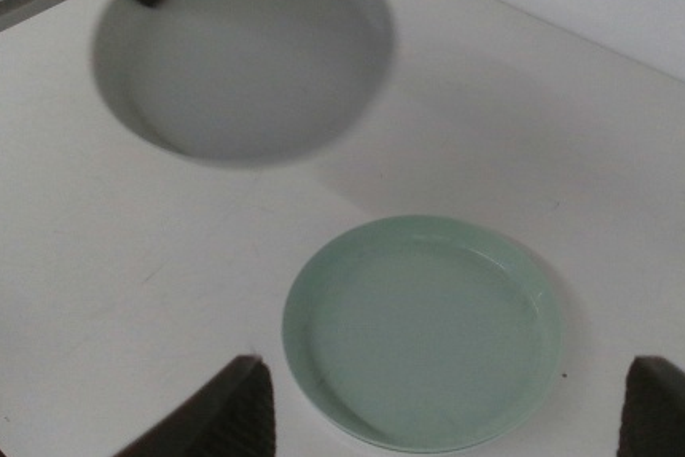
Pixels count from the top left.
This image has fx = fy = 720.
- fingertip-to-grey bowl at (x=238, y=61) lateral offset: left: 11.6 cm
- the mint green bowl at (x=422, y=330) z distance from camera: 48.8 cm
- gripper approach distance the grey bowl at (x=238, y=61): 35.0 cm
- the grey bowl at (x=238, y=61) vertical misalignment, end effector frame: up: 0.8 cm
